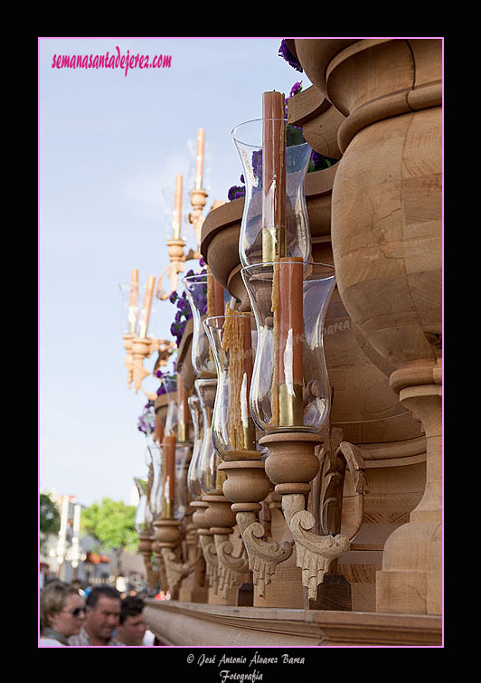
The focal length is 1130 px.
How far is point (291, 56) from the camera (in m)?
3.300
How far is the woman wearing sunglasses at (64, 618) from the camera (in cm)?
398.0
